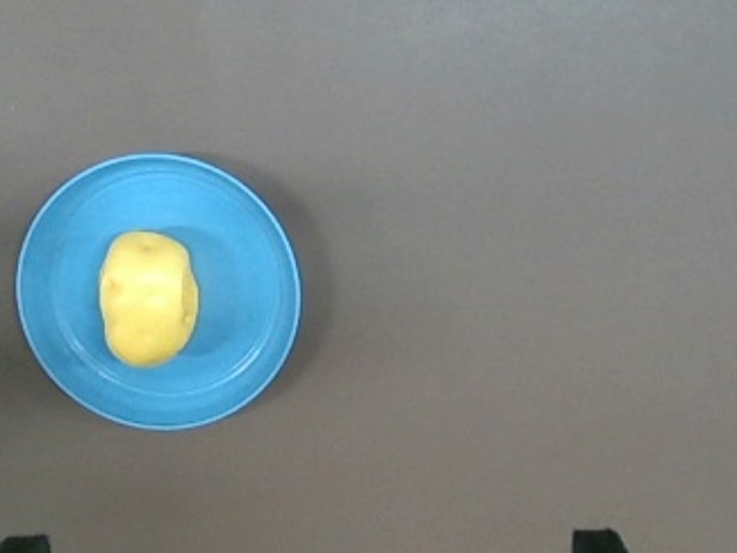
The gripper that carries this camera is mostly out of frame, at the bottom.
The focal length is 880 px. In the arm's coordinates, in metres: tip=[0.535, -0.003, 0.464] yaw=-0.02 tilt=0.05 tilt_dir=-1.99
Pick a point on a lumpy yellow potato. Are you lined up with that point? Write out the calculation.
Lumpy yellow potato: at (146, 281)
Where the gripper would land: (363, 202)
Gap right in the picture ≈ -0.143 m
Gap up in the picture ≈ -0.044 m
Picture right, in the arm's axes = (cos(yaw), sin(yaw)) = (cos(-0.02), sin(-0.02)) = (1.000, -0.020)
Picture up, in the arm's axes = (-sin(yaw), cos(yaw)) = (0.020, 1.000)
Move = gap right × picture right + gap up × picture up = -0.143 × (1.000, -0.020) + (-0.044) × (0.020, 1.000) = (-0.144, -0.041) m
Target = tip + move = (0.535, -0.003) + (-0.144, -0.041) = (0.391, -0.044) m
Distance to move = √((-0.144)² + (-0.041)²) = 0.150 m
Lined up (within 0.02 m)? 0.150 ≥ 0.02, so no
